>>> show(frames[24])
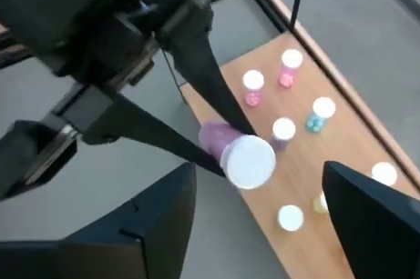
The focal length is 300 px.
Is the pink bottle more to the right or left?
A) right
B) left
A
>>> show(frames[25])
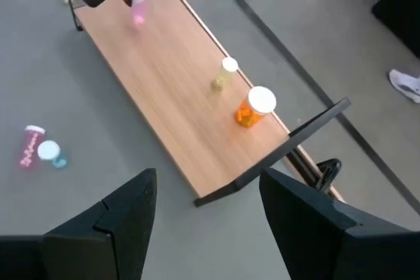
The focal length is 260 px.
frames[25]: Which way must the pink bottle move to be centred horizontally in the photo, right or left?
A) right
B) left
A
